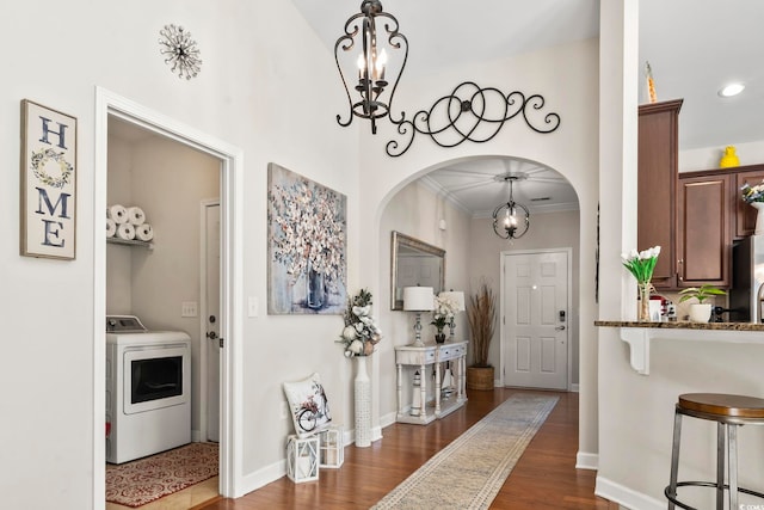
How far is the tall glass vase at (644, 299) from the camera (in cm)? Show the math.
Edges: (644, 283), (644, 321)
True span ~ 21.6 cm
Span in pixels = 321 - 283 = 38 px
Focal length ~ 540 px
Distance = focal length * true span / span in pixels = 540 * 21.6 / 38 = 306.9 cm
